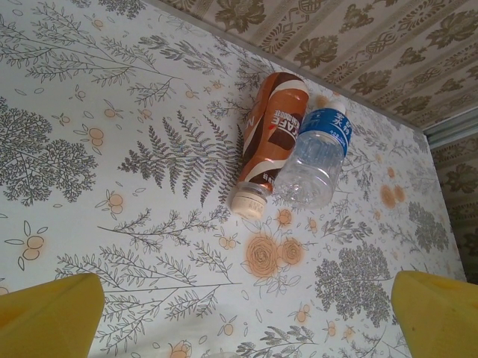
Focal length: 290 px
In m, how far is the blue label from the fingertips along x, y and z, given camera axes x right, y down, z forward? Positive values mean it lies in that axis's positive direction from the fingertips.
(0.102, -0.103, 0.248)
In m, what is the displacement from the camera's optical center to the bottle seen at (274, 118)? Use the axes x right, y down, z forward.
(0.033, -0.062, 0.296)
